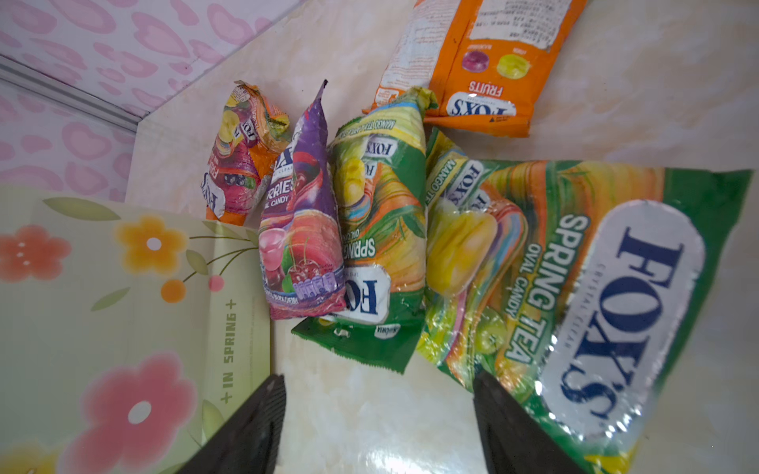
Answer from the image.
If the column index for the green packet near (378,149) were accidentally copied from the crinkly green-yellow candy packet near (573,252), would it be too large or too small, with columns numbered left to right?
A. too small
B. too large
B

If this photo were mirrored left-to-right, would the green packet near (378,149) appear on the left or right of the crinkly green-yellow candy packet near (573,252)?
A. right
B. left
A

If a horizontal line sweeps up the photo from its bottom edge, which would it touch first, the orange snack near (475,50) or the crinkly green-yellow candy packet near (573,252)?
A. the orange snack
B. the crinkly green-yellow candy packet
B

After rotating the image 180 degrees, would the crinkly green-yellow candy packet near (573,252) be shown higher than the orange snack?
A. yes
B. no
A

